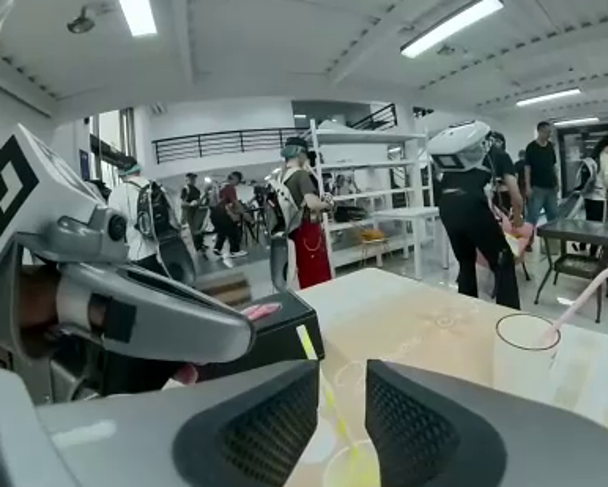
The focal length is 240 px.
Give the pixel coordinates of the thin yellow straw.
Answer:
[342, 429]

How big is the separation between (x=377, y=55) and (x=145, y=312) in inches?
154.17

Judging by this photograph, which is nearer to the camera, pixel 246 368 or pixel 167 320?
pixel 167 320

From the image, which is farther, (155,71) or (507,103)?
(507,103)

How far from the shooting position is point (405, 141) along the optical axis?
376.0cm

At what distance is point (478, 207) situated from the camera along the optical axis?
3.830 feet

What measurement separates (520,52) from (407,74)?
180.8 centimetres

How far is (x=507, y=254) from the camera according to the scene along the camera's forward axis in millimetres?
1160

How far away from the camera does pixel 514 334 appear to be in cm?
21.2

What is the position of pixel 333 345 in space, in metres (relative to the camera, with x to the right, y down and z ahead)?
(0.050, 0.189, 0.418)

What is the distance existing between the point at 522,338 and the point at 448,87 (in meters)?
5.164

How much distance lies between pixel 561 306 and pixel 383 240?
1.874m

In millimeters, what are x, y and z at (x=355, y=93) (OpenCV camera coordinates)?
(810, -2595, 3692)

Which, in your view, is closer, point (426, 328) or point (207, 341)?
point (207, 341)

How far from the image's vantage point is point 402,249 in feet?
11.329

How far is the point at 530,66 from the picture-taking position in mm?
2296

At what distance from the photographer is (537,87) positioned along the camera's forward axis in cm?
284.6

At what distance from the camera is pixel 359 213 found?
10.586 feet
